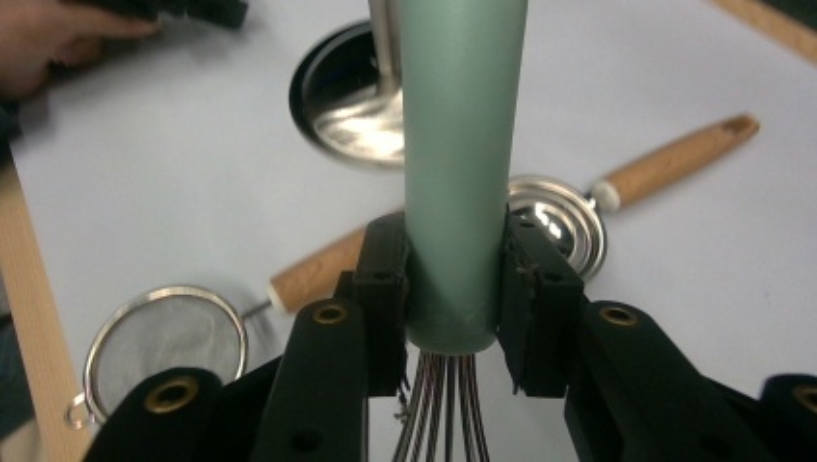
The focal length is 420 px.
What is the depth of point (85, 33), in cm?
27.5
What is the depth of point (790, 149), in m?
0.262
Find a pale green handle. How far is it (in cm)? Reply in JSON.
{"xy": [463, 33], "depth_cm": 7.4}
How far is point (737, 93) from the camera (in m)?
0.285
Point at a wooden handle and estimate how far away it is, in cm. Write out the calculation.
Location: (690, 153)
Opposite edges: (668, 145), (684, 176)
Span in the image = √((684 − 668)² + (176 − 145)²) = 35 px
Actual span ≈ 2.0 cm
Distance = focal length × actual span / span in the image = 420 × 2.0 / 35 = 24.0 cm
